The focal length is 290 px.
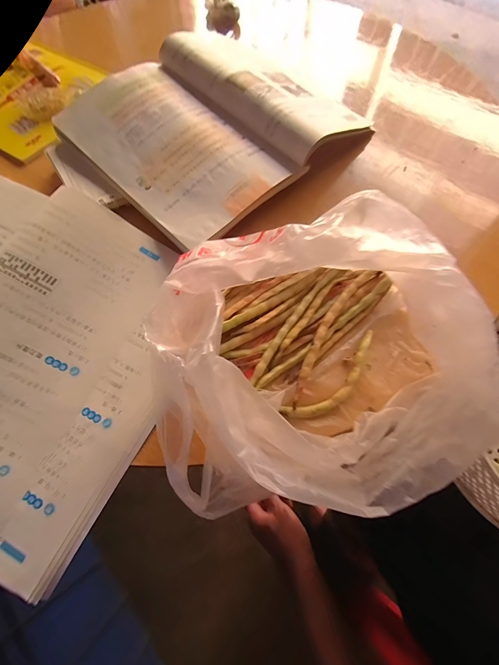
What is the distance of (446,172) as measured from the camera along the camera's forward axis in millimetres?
411

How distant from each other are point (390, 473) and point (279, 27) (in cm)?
84.3

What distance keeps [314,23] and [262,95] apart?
455 mm

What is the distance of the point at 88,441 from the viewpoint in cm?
24.9

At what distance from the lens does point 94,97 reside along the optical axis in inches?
13.94

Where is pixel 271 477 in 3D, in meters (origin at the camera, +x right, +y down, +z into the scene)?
(0.014, 0.090, 0.182)

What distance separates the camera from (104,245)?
0.296 meters

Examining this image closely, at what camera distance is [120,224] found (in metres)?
0.304

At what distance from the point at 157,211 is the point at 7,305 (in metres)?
0.164

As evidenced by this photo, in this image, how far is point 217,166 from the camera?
12.70 inches

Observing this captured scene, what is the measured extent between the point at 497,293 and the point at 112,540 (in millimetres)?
842

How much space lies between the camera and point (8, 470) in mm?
234

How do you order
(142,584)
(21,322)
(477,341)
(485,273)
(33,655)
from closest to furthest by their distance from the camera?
(477,341), (21,322), (485,273), (33,655), (142,584)

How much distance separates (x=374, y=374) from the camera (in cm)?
26.5

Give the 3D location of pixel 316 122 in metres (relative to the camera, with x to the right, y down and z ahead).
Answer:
(0.080, -0.251, 0.352)

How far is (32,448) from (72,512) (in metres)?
0.063

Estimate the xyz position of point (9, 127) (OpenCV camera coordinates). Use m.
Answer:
(-0.338, -0.289, 0.415)

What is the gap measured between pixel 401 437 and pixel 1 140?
59.9 cm

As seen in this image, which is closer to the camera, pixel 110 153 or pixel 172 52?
pixel 110 153

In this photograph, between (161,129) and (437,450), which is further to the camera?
(161,129)

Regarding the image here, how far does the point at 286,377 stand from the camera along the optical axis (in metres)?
0.267

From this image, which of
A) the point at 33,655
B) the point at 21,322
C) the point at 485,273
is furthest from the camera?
the point at 33,655
